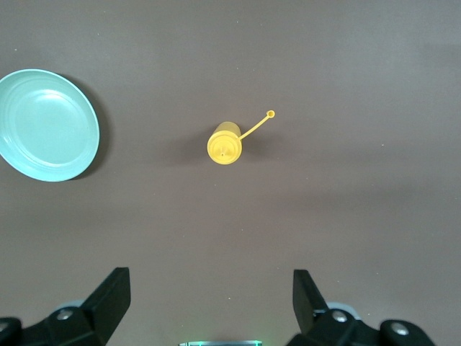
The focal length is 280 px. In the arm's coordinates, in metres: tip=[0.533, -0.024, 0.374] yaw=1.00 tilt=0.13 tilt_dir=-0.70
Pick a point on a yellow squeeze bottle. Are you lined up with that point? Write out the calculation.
Yellow squeeze bottle: pixel (225, 144)
Where the gripper would land: (227, 157)
Error right in the picture: about 0.001 m
Error up in the picture: about 0.045 m
Picture right, in the arm's axes = (cos(yaw), sin(yaw)) = (cos(1.00), sin(1.00)) = (0.540, 0.841)
Picture up, in the arm's axes = (-sin(yaw), cos(yaw)) = (-0.841, 0.540)
Move = error right * picture right + error up * picture up = 0.001 * (0.540, 0.841) + 0.045 * (-0.841, 0.540) = (-0.037, 0.025) m
New position = tip + move = (0.533, -0.024) + (-0.037, 0.025) = (0.496, 0.001) m
Length of the move = sqrt((-0.037)^2 + 0.025^2) = 0.045 m
Lined up (within 0.02 m)? 0.045 >= 0.02, so no
